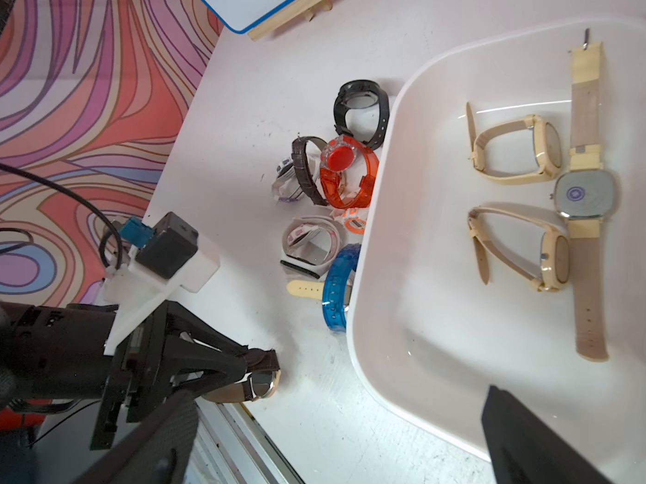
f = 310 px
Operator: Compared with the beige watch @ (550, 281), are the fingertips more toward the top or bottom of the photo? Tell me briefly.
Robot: The fingertips are closer to the bottom edge than the beige watch @ (550, 281).
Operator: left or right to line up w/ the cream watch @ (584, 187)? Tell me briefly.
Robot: The cream watch @ (584, 187) lies to the gripper's right.
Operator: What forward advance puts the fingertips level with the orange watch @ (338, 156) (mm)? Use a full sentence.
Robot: The orange watch @ (338, 156) lies ahead of the gripper tips, along the gripper axis, by 260 millimeters.
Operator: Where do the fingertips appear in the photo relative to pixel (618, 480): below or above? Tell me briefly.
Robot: The fingertips appear above pixel (618, 480) in the photo.
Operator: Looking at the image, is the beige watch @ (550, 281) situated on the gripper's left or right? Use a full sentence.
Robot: The side of the gripper that the beige watch @ (550, 281) is on is the right.
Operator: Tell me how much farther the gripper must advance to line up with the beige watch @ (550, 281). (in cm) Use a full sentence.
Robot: For the fingertips to be even with the beige watch @ (550, 281), the arm must advance 10.4 centimeters.
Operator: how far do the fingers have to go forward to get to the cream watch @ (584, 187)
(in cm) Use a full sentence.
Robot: Only counting the approach direction, the cream watch @ (584, 187) is forward of the fingertip plane by 14.4 centimeters.
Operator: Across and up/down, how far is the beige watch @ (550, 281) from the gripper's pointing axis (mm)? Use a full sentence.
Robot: It's 132 millimeters to the right and 28 millimeters down in the gripper's frame.
